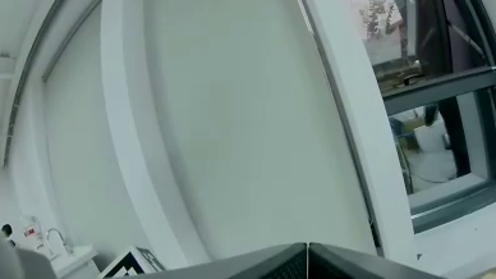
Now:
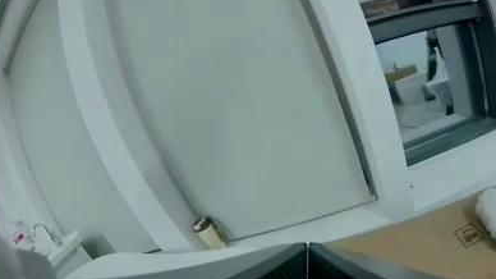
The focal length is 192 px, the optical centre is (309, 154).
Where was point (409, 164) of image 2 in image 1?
[417, 231]
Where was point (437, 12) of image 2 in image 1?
[459, 81]
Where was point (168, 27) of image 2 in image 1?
[204, 78]
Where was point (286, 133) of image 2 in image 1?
[303, 194]
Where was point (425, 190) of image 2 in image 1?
[430, 259]
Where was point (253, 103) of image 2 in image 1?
[276, 162]
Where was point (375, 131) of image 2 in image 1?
[385, 208]
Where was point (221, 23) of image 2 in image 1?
[254, 84]
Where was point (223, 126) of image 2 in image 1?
[245, 178]
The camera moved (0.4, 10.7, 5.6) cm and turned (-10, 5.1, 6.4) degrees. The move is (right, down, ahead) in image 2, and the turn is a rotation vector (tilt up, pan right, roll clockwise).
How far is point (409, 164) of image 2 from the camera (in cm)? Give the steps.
In image 1: (417, 231)
Lens distortion: too large to triangulate
Depth ≈ 86.9 cm
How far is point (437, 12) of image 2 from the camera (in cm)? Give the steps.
In image 1: (459, 81)
Lens distortion: too large to triangulate
Depth ≈ 64.4 cm
